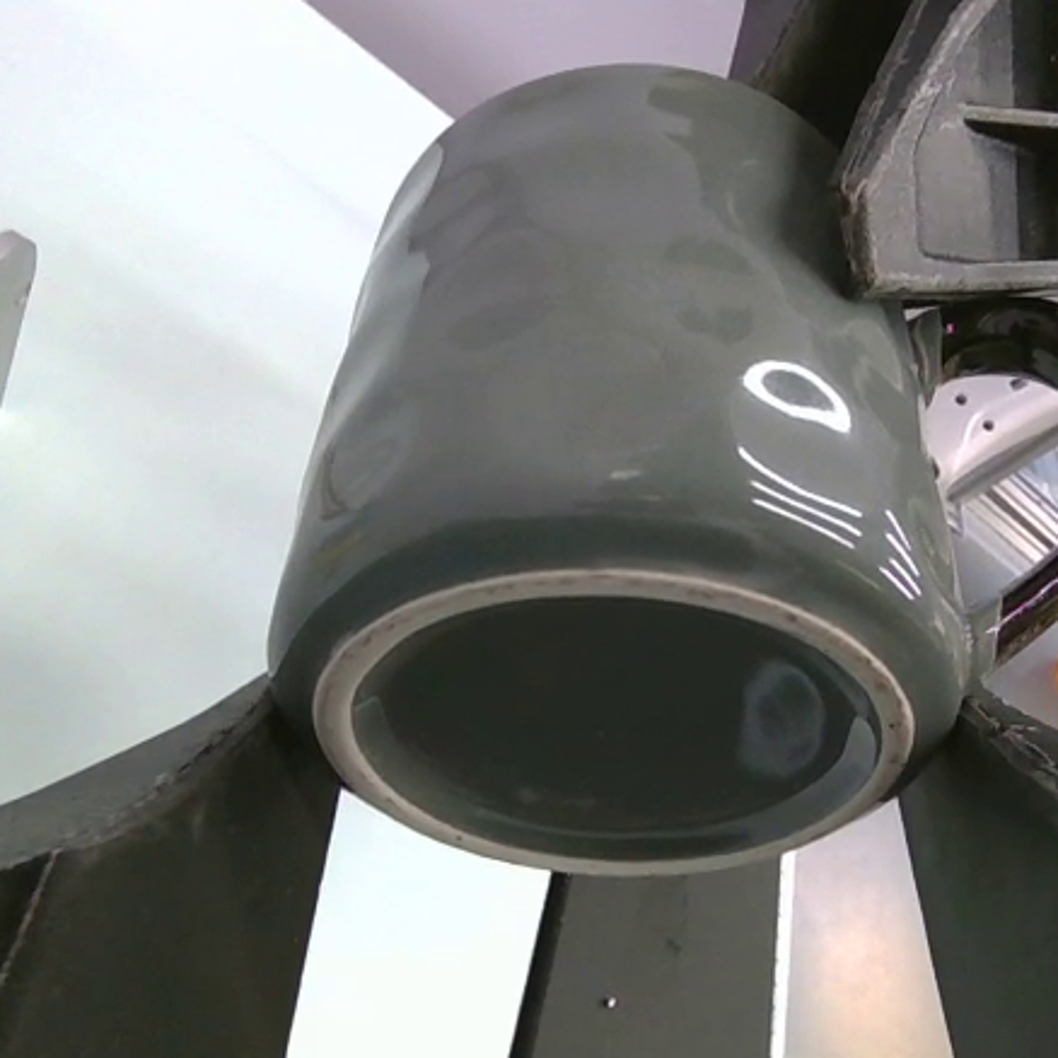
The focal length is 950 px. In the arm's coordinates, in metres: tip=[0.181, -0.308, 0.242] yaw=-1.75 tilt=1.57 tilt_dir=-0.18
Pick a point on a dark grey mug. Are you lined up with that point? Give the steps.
Dark grey mug: at (515, 556)
Spot straight below the gripper: (622, 670)
Error right in the picture ≈ -0.042 m
Error up in the picture ≈ -0.024 m (as if seen from straight overhead; perspective puts the point's pixel above the landing spot)
Picture right, in the arm's axes = (cos(yaw), sin(yaw)) = (cos(-1.75), sin(-1.75)) = (-0.178, -0.984)
Picture up, in the arm's axes = (-sin(yaw), cos(yaw)) = (0.984, -0.178)
Move = error right · picture right + error up · picture up = -0.042 · (-0.178, -0.984) + (-0.024) · (0.984, -0.178) = (-0.016, 0.046) m
New position = tip + move = (0.181, -0.308) + (-0.016, 0.046) = (0.165, -0.262) m
Length of the move = √((-0.016)² + 0.046²) = 0.049 m
Lined up (within 0.02 m)? 0.049 ≥ 0.02, so no
